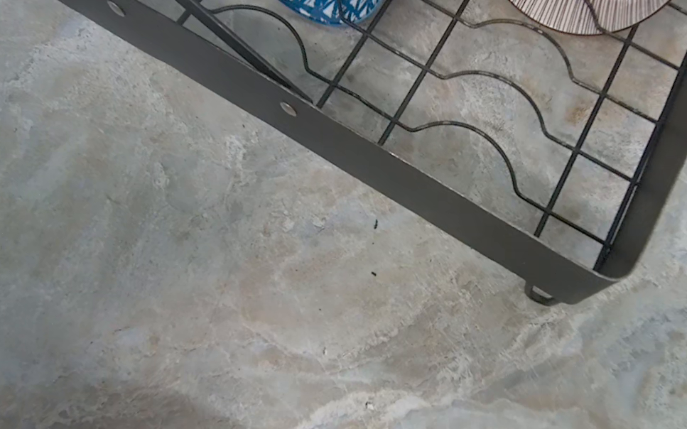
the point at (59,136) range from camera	29.5 centimetres
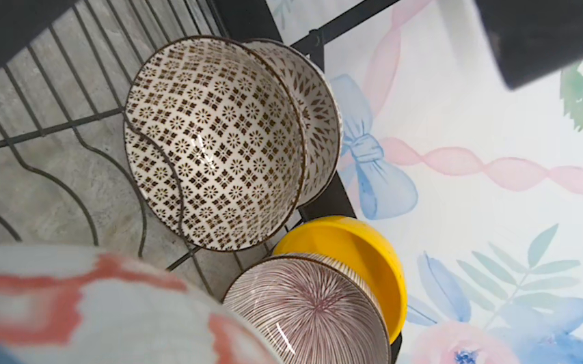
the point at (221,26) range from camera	39.4 centimetres
